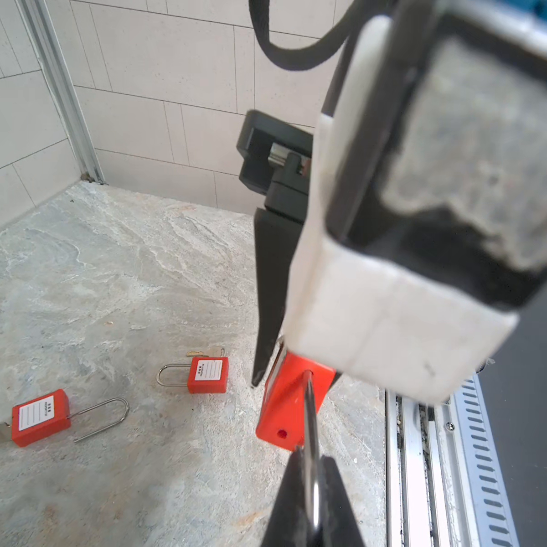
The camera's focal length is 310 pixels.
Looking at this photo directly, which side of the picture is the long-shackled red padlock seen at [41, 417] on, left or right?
Left.

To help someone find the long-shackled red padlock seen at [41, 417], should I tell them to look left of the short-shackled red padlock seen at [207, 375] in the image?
Yes.

